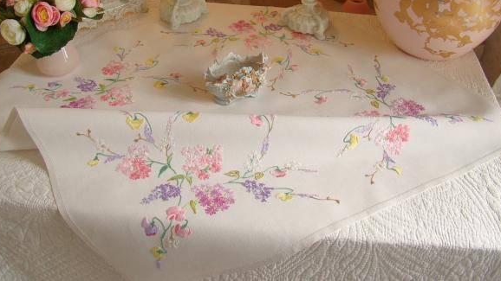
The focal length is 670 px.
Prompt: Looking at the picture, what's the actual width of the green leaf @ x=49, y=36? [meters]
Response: 0.05 m.

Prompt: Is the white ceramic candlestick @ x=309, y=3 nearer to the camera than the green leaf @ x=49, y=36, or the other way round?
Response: The green leaf.

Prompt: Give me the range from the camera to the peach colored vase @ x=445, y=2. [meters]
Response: 1.32 m.

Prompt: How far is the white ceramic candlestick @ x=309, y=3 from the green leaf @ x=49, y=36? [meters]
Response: 0.58 m.

